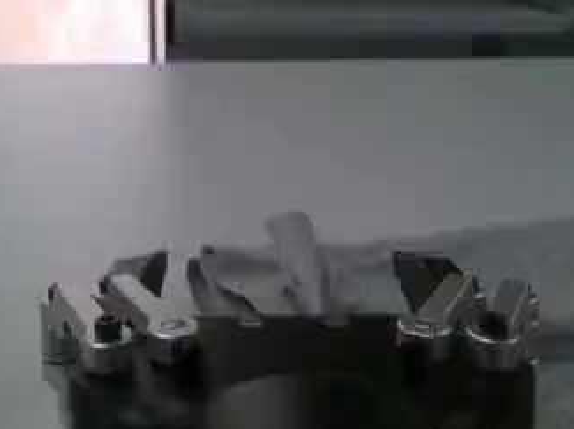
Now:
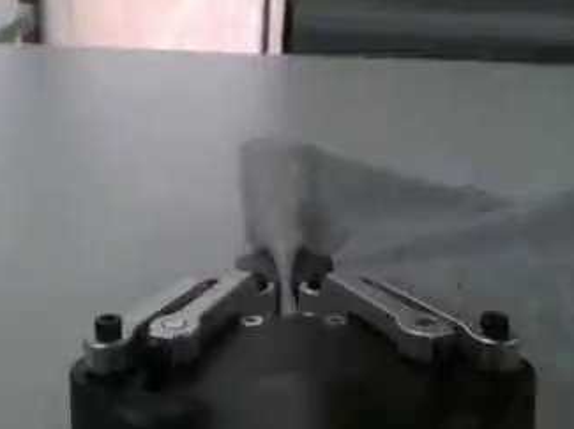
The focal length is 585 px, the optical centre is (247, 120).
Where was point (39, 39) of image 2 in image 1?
out of view
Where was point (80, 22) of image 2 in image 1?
out of view
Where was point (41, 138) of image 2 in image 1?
out of view
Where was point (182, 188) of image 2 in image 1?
[56, 206]
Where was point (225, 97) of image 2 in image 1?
[101, 111]
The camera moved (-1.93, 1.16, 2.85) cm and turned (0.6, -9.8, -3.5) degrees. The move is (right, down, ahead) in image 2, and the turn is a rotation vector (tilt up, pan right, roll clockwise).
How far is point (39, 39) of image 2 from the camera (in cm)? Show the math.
Same point in image 1: out of view, so can't triangulate
Estimated depth ≈ 177.3 cm
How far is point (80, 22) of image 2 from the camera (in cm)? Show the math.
Same point in image 1: out of view, so can't triangulate
Estimated depth ≈ 174.3 cm
